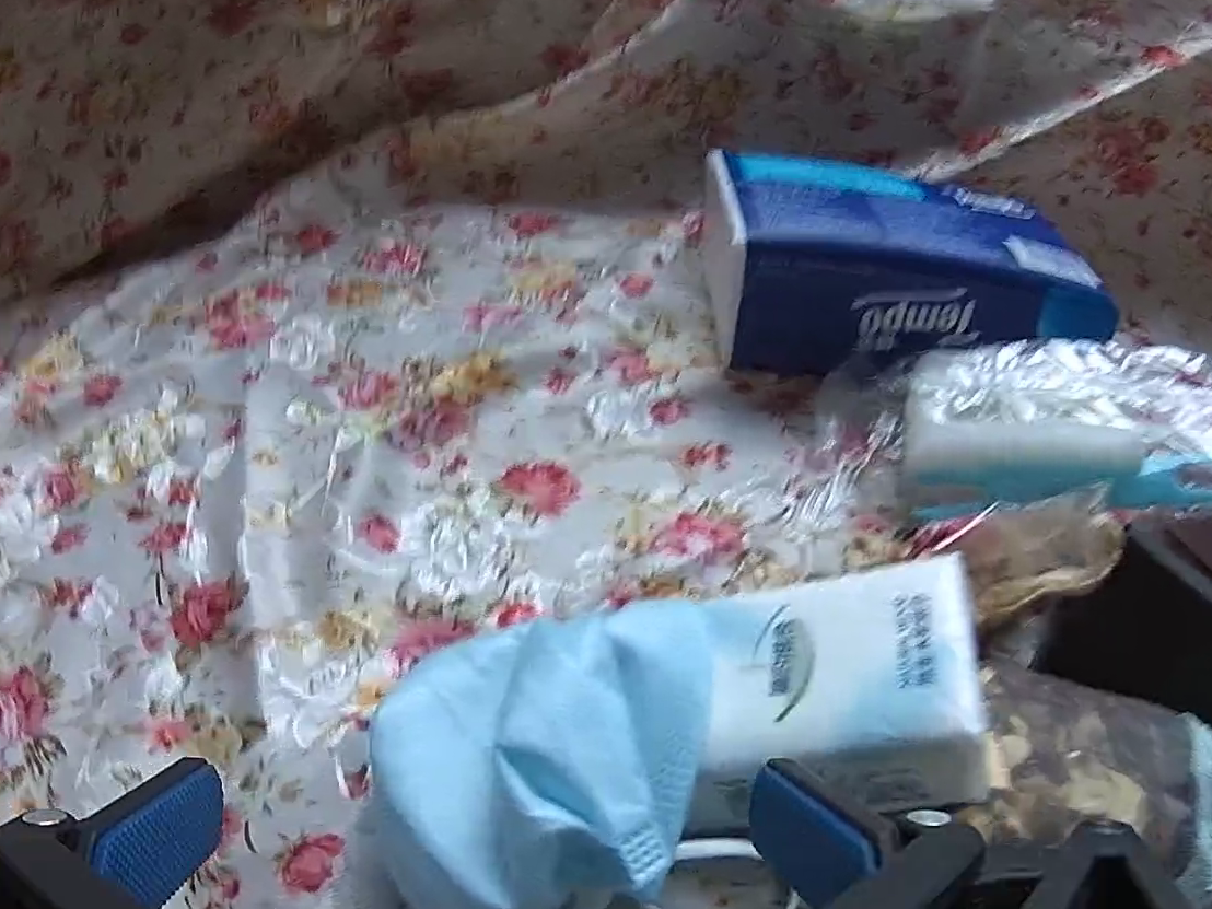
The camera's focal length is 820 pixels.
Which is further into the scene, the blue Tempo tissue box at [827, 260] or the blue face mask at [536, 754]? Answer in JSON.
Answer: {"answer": "blue Tempo tissue box"}
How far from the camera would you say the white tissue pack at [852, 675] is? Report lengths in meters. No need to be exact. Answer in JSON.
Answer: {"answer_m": 0.16}
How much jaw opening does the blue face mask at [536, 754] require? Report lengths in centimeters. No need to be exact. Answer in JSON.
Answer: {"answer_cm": 7}
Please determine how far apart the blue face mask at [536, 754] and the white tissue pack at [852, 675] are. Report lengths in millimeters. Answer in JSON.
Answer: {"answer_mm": 70}
